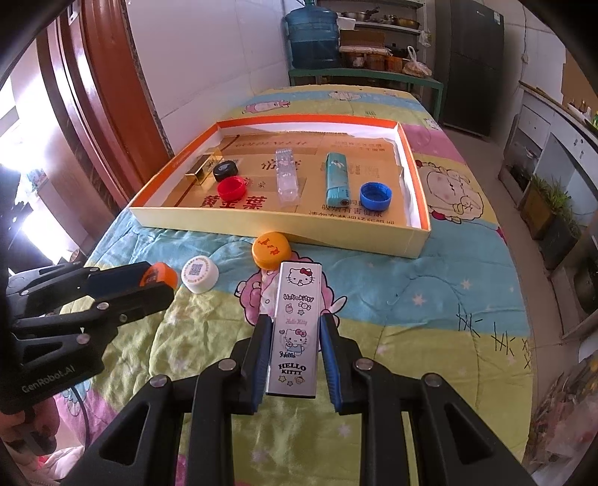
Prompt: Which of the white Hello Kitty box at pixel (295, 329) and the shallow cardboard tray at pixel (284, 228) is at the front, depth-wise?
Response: the white Hello Kitty box

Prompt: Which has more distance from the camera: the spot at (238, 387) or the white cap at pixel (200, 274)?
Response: the white cap at pixel (200, 274)

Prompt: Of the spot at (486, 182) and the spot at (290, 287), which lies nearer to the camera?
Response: the spot at (290, 287)

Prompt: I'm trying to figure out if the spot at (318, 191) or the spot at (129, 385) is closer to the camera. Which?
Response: the spot at (129, 385)

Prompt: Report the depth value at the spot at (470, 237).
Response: 0.176 m

